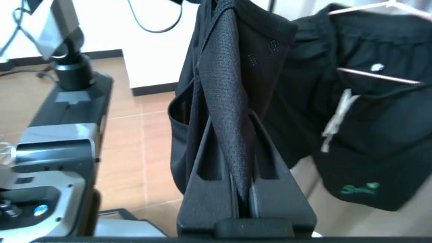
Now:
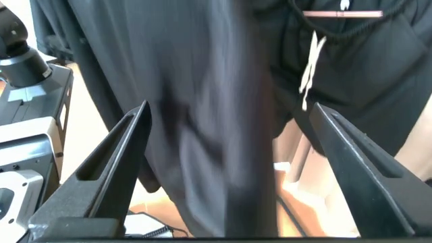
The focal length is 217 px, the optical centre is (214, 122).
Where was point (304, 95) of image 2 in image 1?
[325, 139]
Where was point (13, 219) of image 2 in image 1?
[60, 218]
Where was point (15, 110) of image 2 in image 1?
[62, 112]
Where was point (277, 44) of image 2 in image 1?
[309, 90]
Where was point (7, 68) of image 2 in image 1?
[61, 72]
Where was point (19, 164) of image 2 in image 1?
[64, 164]
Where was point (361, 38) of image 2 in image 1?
[388, 102]
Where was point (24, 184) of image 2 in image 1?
[70, 185]
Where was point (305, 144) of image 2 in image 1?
[312, 178]
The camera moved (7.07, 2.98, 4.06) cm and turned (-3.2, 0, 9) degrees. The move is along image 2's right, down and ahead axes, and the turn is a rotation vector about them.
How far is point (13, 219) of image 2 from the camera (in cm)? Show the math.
In image 1: (60, 218)
Lens distortion: small
Without the rotation = (60, 218) rotated by (3.2, 0, -9) degrees = (79, 226)
Shift in x = 79 - 13 = 66 px
Pixels from centre = 79 - 214 = -135 px
Depth = (focal length · move right - pixels from centre · move ahead) / shift = (217 · 7.07 - (-135) · 4.06) / 66 = (1534.19 - (-548.1)) / 66 = 2082.29 / 66 = 31.5 cm
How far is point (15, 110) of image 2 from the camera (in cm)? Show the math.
In image 1: (62, 112)
Lens distortion: too large to triangulate
Depth by eye ≈ 45.6 cm
